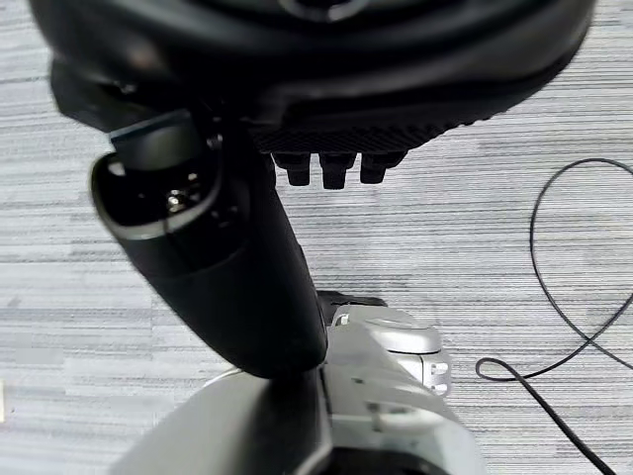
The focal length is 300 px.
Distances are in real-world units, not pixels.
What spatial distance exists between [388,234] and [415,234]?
0.058m

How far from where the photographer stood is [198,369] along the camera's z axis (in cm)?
67.0

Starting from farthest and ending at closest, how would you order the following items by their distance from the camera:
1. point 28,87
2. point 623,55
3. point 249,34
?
1. point 28,87
2. point 623,55
3. point 249,34

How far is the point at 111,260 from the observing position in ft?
2.273

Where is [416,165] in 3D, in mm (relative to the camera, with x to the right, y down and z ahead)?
(215, -173, 634)

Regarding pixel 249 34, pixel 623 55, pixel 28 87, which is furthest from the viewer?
pixel 28 87

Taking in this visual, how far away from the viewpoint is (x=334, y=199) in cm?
64.8

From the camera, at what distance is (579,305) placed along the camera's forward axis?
0.615 m

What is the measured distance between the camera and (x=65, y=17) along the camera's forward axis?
4.1cm

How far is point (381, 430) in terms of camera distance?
0.069 meters

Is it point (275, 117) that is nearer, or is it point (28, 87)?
point (275, 117)

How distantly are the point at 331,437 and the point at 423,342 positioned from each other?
35.0 cm

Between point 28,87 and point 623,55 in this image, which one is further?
point 28,87

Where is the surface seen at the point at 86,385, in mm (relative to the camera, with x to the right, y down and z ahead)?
(-532, 321, 693)

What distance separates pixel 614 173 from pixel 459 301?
1.331 feet

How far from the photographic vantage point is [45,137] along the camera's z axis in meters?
0.720

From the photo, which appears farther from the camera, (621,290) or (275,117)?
(621,290)

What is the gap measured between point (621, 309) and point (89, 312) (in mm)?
1161

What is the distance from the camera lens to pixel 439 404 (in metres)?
0.107

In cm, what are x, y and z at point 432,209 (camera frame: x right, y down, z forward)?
(24.8, -8.0, 63.2)

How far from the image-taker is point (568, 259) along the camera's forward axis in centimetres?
61.5

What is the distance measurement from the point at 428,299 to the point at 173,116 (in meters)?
0.655

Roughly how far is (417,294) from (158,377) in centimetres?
60.7
